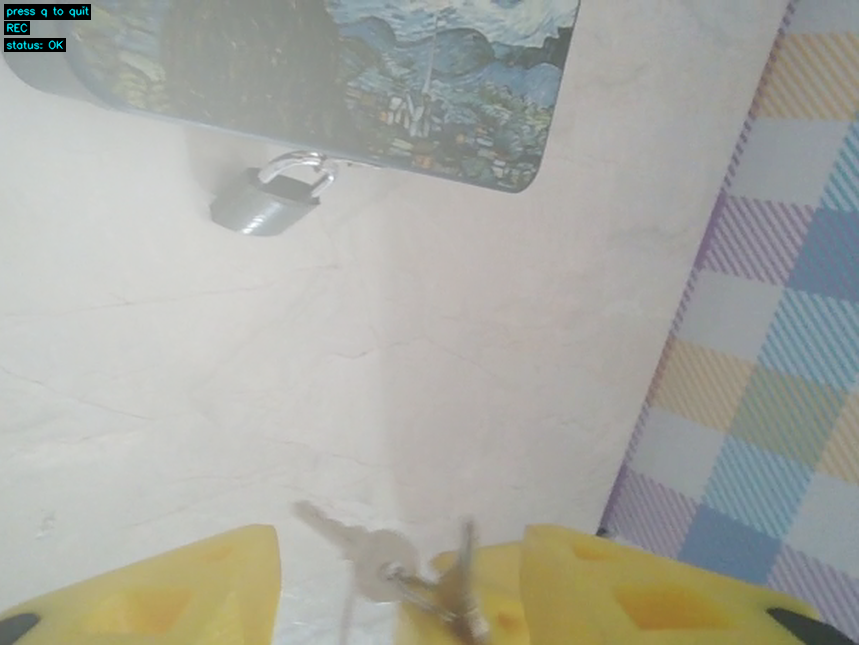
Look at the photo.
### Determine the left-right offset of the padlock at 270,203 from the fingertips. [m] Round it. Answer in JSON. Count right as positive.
{"right_m": -0.05}

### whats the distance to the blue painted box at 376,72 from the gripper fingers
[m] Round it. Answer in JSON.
{"estimate_m": 0.13}

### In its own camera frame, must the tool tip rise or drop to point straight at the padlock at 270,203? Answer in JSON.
{"estimate": "up"}

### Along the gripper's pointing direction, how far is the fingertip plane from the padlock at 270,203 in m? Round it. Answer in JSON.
{"estimate_m": 0.14}

